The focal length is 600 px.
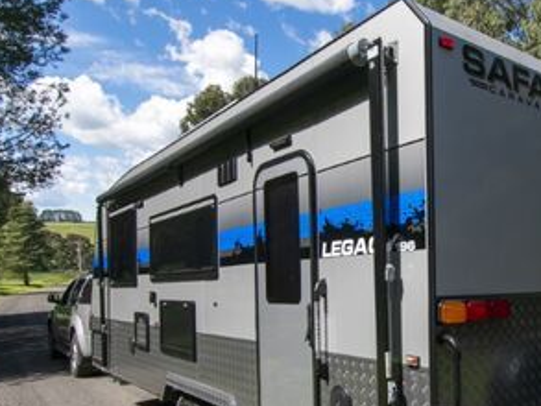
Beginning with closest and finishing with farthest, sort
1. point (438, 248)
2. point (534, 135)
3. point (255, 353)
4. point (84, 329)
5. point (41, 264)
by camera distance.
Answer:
point (438, 248) < point (534, 135) < point (255, 353) < point (84, 329) < point (41, 264)

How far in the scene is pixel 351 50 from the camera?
3.14m

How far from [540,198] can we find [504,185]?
0.33m

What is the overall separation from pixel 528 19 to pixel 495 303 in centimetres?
1865

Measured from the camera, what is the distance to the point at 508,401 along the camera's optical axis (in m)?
2.95

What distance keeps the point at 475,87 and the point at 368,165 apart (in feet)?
2.19

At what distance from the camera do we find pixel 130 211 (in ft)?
22.8

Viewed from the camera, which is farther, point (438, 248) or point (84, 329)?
point (84, 329)

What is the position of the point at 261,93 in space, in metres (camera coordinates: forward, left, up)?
(4.18, 0.03, 0.71)

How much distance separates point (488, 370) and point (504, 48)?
1.77 meters

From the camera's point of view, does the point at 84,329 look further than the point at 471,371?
Yes

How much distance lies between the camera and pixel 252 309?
418 centimetres

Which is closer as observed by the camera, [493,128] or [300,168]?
[493,128]

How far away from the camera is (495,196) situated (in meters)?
3.01

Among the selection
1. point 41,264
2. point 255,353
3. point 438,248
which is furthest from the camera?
point 41,264

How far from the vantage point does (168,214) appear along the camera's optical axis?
5857 millimetres

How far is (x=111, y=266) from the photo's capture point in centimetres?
759

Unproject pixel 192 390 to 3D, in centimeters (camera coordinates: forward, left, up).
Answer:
(506, 63, -156)

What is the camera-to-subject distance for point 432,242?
2714 millimetres

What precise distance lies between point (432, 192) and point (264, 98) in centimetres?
161

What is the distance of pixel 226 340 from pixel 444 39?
2.73 m

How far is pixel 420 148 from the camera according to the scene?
2.81 m

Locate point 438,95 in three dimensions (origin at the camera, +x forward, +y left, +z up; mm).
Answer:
(2854, -806, 516)
